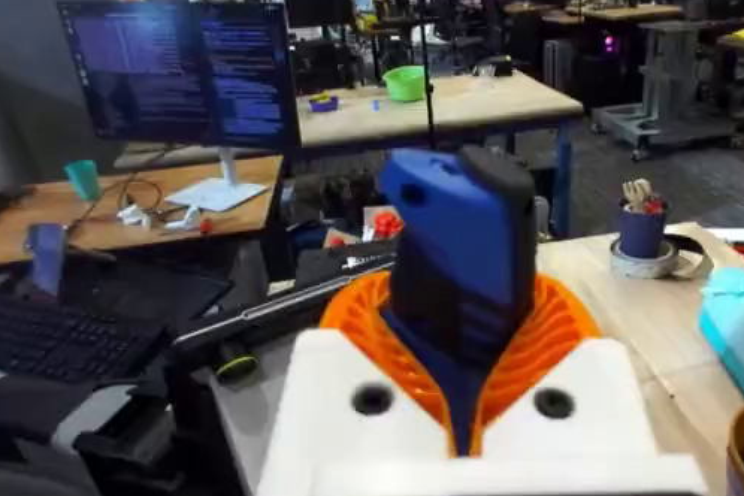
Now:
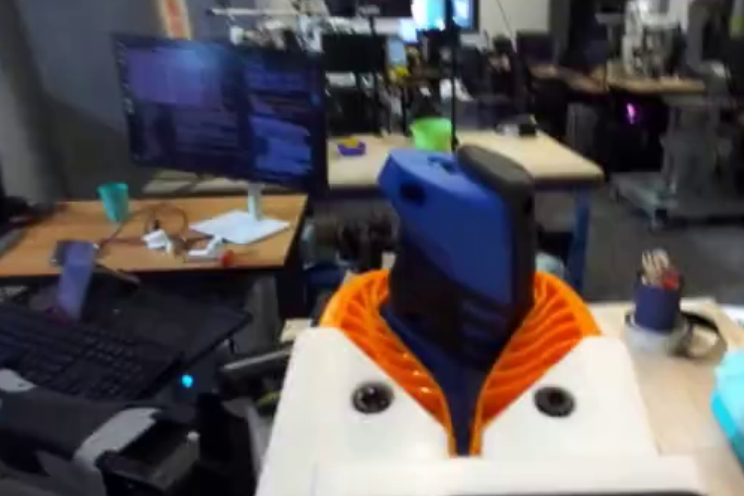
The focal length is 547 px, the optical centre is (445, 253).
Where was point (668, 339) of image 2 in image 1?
[654, 264]
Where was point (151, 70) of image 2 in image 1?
[104, 39]
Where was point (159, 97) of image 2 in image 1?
[114, 67]
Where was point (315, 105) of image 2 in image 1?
[280, 62]
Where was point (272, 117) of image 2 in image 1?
[236, 77]
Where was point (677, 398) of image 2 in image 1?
[666, 320]
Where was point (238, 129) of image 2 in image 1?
[202, 93]
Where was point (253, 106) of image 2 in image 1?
[214, 68]
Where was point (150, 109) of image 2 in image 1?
[106, 80]
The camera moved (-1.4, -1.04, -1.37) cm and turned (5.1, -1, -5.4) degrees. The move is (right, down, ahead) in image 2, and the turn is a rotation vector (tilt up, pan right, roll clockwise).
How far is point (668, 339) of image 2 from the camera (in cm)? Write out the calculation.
Match in image 1: (654, 264)
Lens distortion: small
With the camera's turn undone = (654, 264) rotated by (-5.1, 1, 5.4) degrees = (662, 334)
Parallax in x = 662 - 668 = -6 px, too small to triangulate
Depth by eye ≈ 87.9 cm
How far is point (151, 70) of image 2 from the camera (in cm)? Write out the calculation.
Match in image 1: (104, 39)
Lens distortion: small
With the camera's turn undone = (104, 39) rotated by (-5.1, 1, 5.4) degrees = (146, 66)
Parallax in x = 146 - 151 = -5 px, too small to triangulate
Depth by eye ≈ 143.3 cm
